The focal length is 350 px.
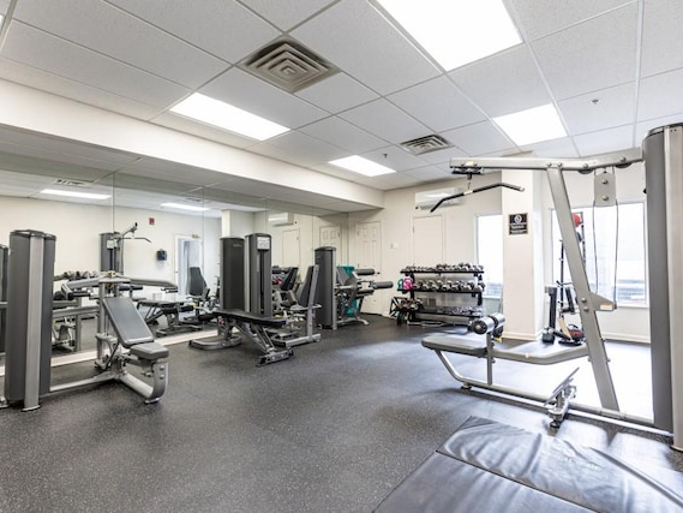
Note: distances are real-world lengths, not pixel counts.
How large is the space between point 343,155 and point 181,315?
16.8ft

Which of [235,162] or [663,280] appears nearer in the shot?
[663,280]

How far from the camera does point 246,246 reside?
4895 millimetres

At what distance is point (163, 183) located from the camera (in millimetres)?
5713

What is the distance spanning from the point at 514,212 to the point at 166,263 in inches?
247

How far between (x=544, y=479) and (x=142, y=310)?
23.5 ft

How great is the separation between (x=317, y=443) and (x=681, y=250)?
100 inches

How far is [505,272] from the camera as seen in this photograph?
5.60 m

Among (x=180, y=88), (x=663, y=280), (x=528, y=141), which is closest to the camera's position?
(x=663, y=280)

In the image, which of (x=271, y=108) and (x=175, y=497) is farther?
(x=271, y=108)

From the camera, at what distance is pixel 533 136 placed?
4.75 meters

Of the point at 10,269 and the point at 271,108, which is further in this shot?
the point at 271,108

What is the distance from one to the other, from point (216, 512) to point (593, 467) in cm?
195

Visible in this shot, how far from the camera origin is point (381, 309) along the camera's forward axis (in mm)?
8360

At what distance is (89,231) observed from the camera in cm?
526

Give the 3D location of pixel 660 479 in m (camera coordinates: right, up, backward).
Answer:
(1.67, -1.17, -1.87)

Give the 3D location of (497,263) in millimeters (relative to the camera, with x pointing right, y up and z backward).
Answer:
(2949, -138, -6733)

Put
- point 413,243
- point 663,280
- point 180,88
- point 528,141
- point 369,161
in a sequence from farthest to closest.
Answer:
point 413,243 > point 369,161 > point 528,141 > point 180,88 > point 663,280

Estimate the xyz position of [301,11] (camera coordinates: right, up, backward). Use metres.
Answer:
(-0.27, 1.64, -2.38)

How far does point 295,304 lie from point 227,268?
4.17 ft

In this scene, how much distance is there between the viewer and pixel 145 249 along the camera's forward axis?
6706 mm

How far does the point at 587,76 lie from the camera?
10.5ft

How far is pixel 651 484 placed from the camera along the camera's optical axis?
5.72ft
